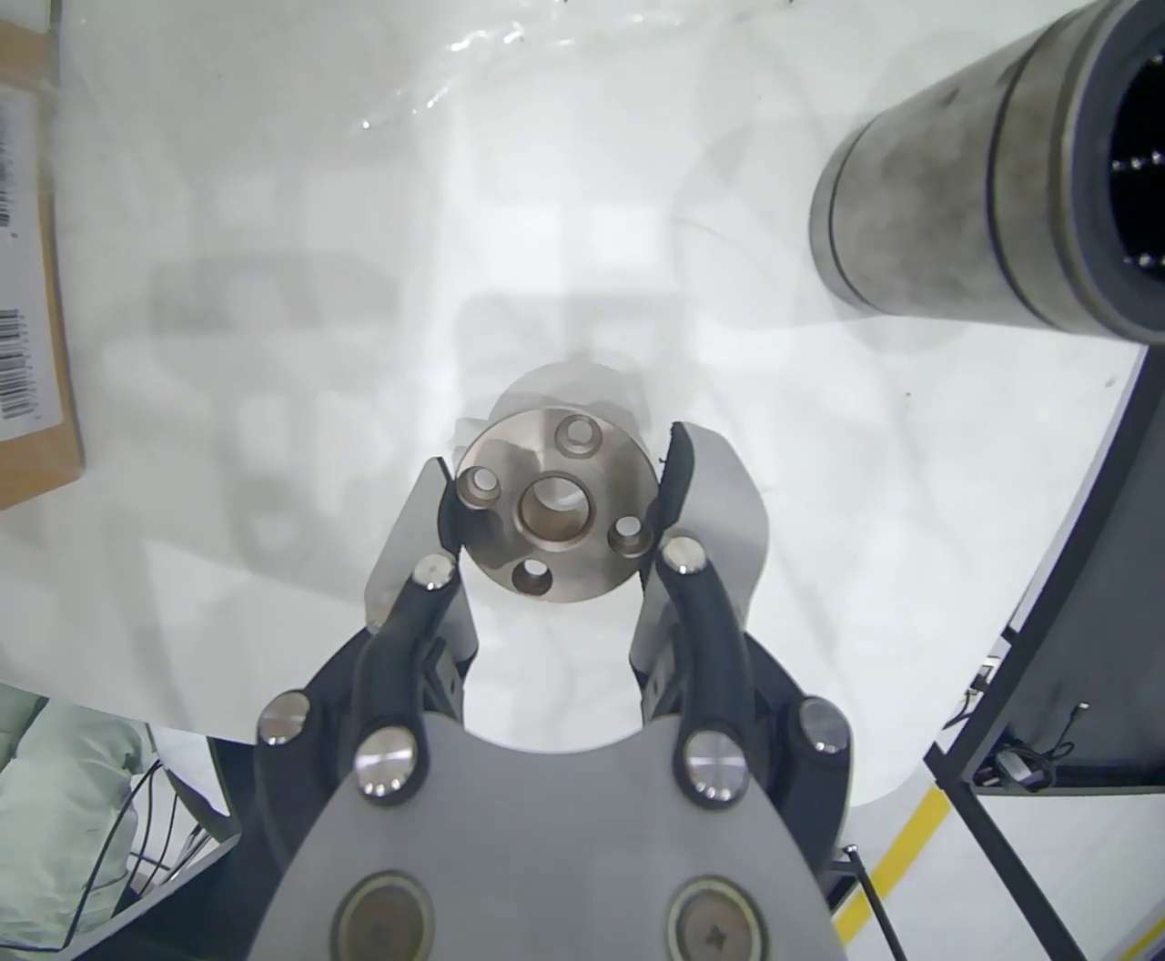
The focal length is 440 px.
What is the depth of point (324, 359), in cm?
13.1
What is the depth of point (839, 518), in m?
0.142
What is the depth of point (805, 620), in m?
0.157
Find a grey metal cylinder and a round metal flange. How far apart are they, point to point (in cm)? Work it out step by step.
Grey metal cylinder: pixel (1008, 195), depth ≈ 5.5 cm
Round metal flange: pixel (556, 489), depth ≈ 11.2 cm
Offset in the image plane ≈ 8.1 cm
Depth offset = 11.2 − 5.5 = 5.7 cm
Distance = √(offset in the image plane² + depth offset²) = √(8.1² + 5.7²) = 9.9 cm
